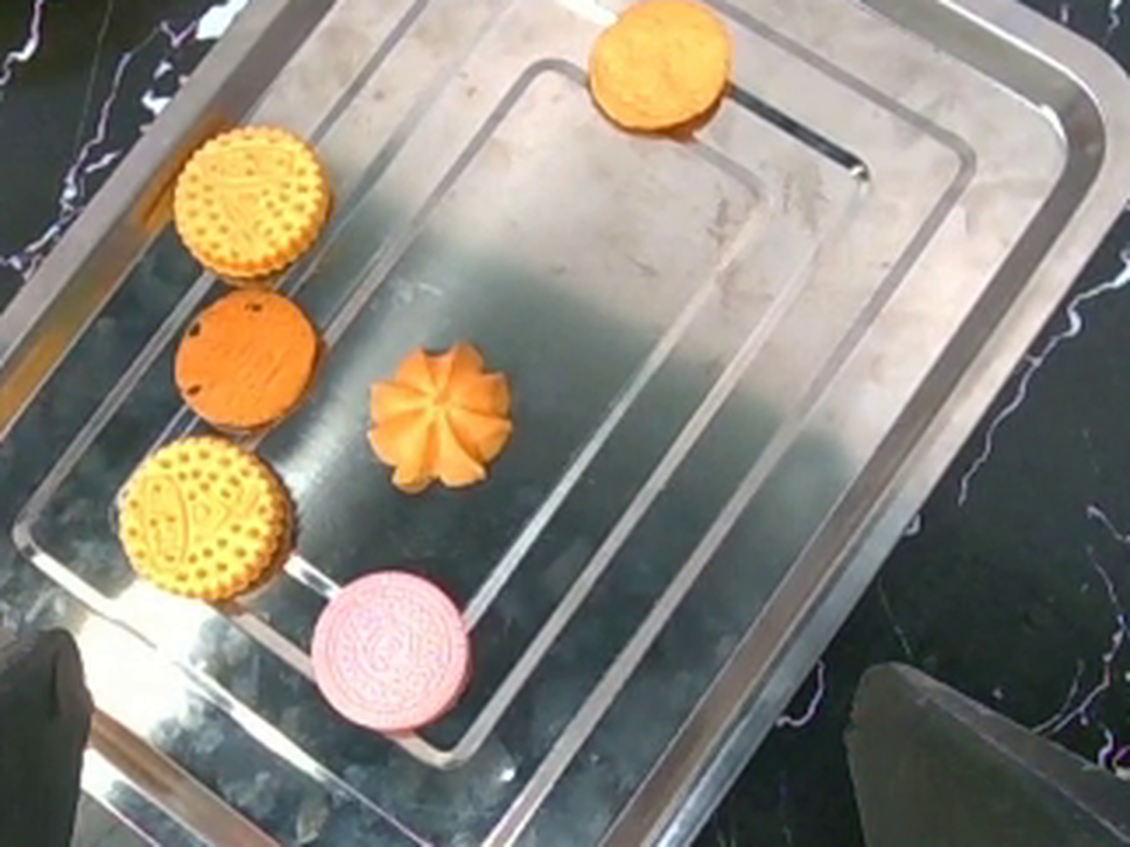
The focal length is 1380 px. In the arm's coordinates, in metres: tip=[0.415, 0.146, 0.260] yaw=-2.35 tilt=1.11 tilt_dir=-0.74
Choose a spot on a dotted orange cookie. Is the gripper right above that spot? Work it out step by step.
Dotted orange cookie: pixel (250, 187)
Going straight down, the gripper lands at: (539, 792)
Gap right in the image ≈ -0.084 m
Gap up in the image ≈ 0.182 m
Image right, in the arm's axes = (cos(yaw), sin(yaw)) = (cos(-2.35), sin(-2.35)) = (-0.703, -0.711)
Image up, in the arm's axes = (-sin(yaw), cos(yaw)) = (0.711, -0.703)
Move = gap right × image right + gap up × image up = -0.084 × (-0.703, -0.711) + 0.182 × (0.711, -0.703) = (0.188, -0.068) m
Target = tip + move = (0.415, 0.146) + (0.188, -0.068) = (0.603, 0.078) m
Length of the move = √(0.188² + (-0.068)²) = 0.200 m
Lined up (within 0.02 m)? 0.200 ≥ 0.02, so no
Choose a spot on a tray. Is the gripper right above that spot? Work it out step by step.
Tray: pixel (753, 323)
Going straight down, the gripper lands at: (539, 792)
Gap right in the image ≈ 0.067 m
Gap up in the image ≈ 0.135 m
Image right, in the arm's axes = (cos(yaw), sin(yaw)) = (cos(-2.35), sin(-2.35)) = (-0.703, -0.711)
Image up, in the arm's axes = (-sin(yaw), cos(yaw)) = (0.711, -0.703)
Move = gap right × image right + gap up × image up = 0.067 × (-0.703, -0.711) + 0.135 × (0.711, -0.703) = (0.049, -0.143) m
Target = tip + move = (0.415, 0.146) + (0.049, -0.143) = (0.464, 0.003) m
Length of the move = √(0.049² + (-0.143)²) = 0.151 m
Lined up (within 0.02 m)? 0.151 ≥ 0.02, so no
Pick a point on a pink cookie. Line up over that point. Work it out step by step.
Pink cookie: pixel (390, 631)
Going straight down, the gripper lands at: (539, 792)
Gap right in the image ≈ -0.041 m
Gap up in the image ≈ 0.046 m
Image right, in the arm's axes = (cos(yaw), sin(yaw)) = (cos(-2.35), sin(-2.35)) = (-0.703, -0.711)
Image up, in the arm's axes = (-sin(yaw), cos(yaw)) = (0.711, -0.703)
Move = gap right × image right + gap up × image up = -0.041 × (-0.703, -0.711) + 0.046 × (0.711, -0.703) = (0.062, -0.003) m
Target = tip + move = (0.415, 0.146) + (0.062, -0.003) = (0.477, 0.143) m
Length of the move = √(0.062² + (-0.003)²) = 0.062 m
Lined up already (within 0.02 m)? 0.062 ≥ 0.02, so no
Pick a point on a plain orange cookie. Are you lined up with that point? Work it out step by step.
Plain orange cookie: pixel (250, 351)
Going straight down, the gripper lands at: (539, 792)
Gap right in the image ≈ -0.084 m
Gap up in the image ≈ 0.131 m
Image right, in the arm's axes = (cos(yaw), sin(yaw)) = (cos(-2.35), sin(-2.35)) = (-0.703, -0.711)
Image up, in the arm's axes = (-sin(yaw), cos(yaw)) = (0.711, -0.703)
Move = gap right × image right + gap up × image up = -0.084 × (-0.703, -0.711) + 0.131 × (0.711, -0.703) = (0.152, -0.032) m
Target = tip + move = (0.415, 0.146) + (0.152, -0.032) = (0.567, 0.114) m
Length of the move = √(0.152² + (-0.032)²) = 0.155 m
Lined up (within 0.02 m)? 0.155 ≥ 0.02, so no
